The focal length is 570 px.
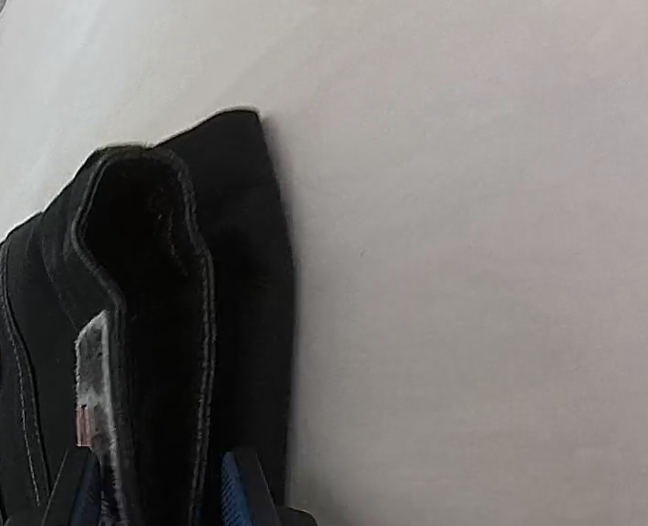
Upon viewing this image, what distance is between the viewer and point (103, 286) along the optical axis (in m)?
0.120

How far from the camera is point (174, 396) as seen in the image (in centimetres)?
12.6

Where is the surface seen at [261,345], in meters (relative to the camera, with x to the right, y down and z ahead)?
(-0.016, 0.021, 0.145)

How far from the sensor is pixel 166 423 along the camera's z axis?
0.123 m

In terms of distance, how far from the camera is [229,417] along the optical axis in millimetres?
137

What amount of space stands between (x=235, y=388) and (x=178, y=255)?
3.6 centimetres

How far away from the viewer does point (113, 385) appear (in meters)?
0.114

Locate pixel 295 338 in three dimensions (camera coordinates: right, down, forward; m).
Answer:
(-0.007, 0.020, 0.149)

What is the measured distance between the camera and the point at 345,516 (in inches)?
4.75

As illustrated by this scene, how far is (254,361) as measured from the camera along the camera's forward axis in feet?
0.468

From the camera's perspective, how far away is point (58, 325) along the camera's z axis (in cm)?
14.1

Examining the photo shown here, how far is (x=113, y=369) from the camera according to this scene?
0.379ft

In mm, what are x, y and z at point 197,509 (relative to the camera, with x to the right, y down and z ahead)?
(-27, 55, 117)

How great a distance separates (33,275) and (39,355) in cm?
2.3
